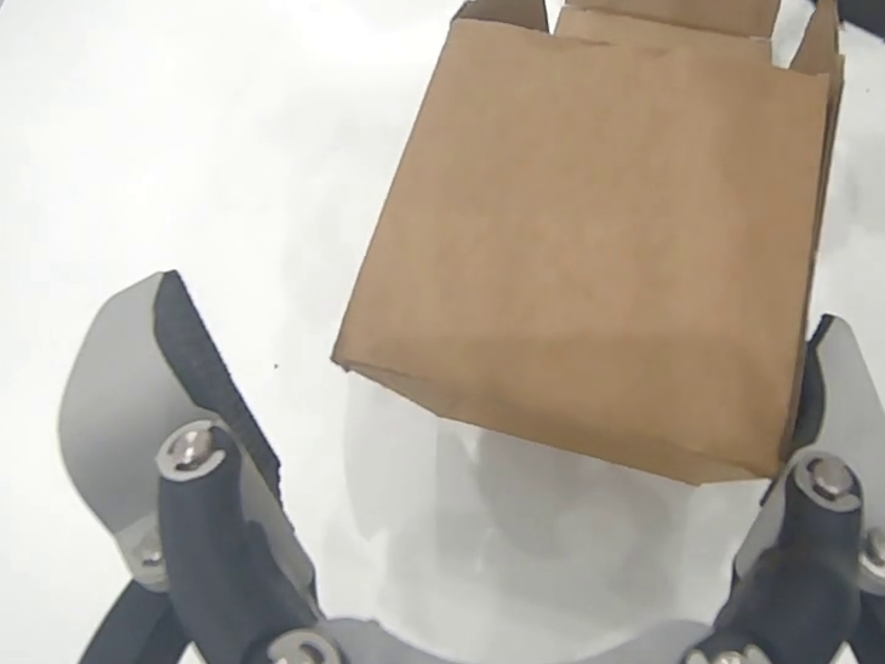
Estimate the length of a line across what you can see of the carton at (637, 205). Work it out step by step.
Real size ≈ 7.9 cm
Edge pixels: (407, 143), (815, 254)
Apparent size = √((815 − 407)² + (254 − 143)²) = 423 px
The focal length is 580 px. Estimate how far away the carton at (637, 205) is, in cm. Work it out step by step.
Distance from the camera = focal length × real size ÷ apparent size = 580 × 7.9 ÷ 423 = 10.8 cm
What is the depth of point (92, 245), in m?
0.217
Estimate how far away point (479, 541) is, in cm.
16.8
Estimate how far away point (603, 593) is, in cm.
16.0
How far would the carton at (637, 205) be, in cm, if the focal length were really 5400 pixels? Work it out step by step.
Distance from the camera = focal length × real size ÷ apparent size = 5400 × 7.9 ÷ 423 = 100.9 cm
